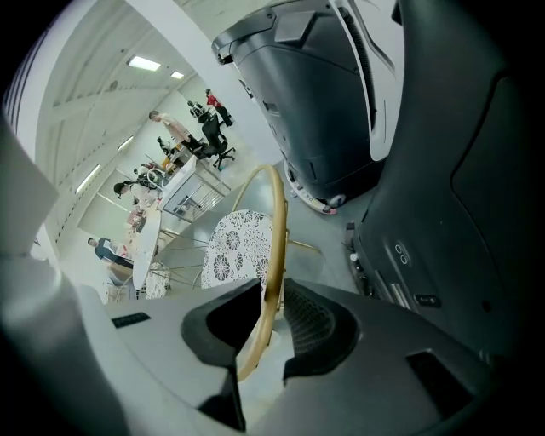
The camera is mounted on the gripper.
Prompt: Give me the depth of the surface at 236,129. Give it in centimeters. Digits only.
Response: 354.9

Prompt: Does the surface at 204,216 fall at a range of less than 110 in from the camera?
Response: yes

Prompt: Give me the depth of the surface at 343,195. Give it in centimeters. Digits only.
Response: 76.8

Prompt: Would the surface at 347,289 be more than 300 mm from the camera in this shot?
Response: yes

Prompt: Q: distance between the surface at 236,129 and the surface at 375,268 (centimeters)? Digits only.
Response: 461.3

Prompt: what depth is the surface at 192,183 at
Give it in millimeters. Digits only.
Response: 1349

